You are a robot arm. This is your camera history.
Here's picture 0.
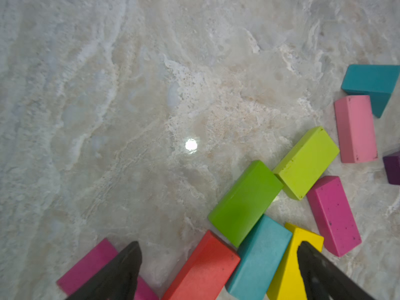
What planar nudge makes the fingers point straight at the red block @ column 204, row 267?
11 millimetres left, 39 millimetres down.

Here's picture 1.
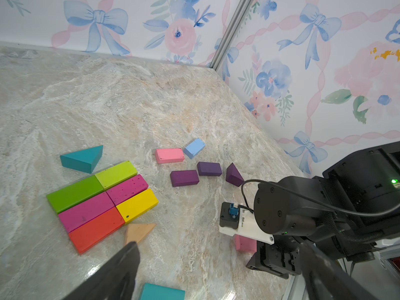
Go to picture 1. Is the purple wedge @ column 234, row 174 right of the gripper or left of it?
Right.

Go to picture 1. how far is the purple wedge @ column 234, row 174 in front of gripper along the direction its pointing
294 millimetres.

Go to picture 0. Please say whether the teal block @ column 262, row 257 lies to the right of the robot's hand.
Yep.

